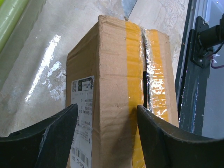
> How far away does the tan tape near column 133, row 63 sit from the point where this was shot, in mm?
The depth is 150 millimetres.
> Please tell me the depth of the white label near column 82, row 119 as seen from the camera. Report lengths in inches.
6.5 inches.
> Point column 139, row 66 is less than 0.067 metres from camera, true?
Nope.
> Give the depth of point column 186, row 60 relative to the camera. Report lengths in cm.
Around 45.0 centimetres.
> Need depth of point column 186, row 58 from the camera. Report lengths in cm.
Its depth is about 45.2 centimetres.
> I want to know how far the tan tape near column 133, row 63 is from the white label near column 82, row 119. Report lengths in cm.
approx 9.0 centimetres
